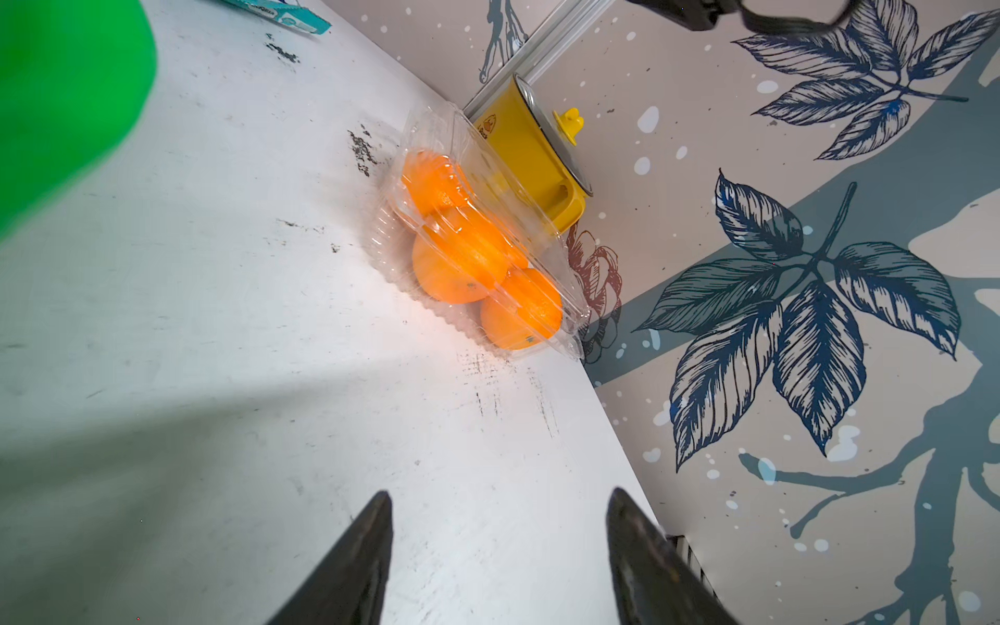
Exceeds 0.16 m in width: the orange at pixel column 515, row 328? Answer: No.
